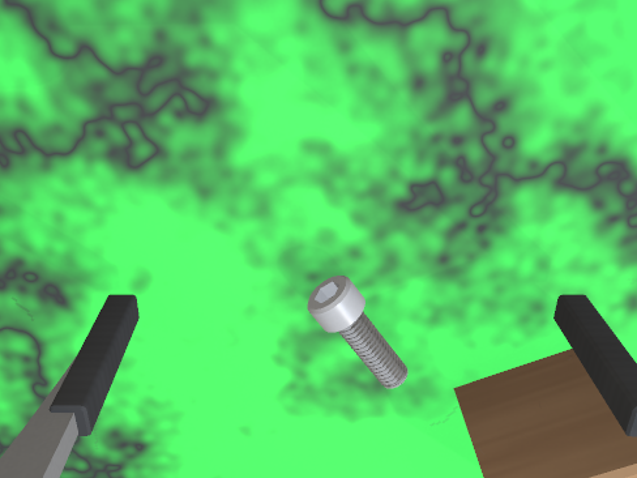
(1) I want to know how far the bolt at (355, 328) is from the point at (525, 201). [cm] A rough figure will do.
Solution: Approximately 5 centimetres.
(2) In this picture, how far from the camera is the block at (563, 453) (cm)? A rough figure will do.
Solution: Roughly 14 centimetres.
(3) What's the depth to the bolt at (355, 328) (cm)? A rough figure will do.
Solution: The bolt at (355, 328) sits about 14 centimetres away.
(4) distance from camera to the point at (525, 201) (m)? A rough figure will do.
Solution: 0.14 metres or so.
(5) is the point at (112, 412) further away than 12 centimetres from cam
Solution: yes
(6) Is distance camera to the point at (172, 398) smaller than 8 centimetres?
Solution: no
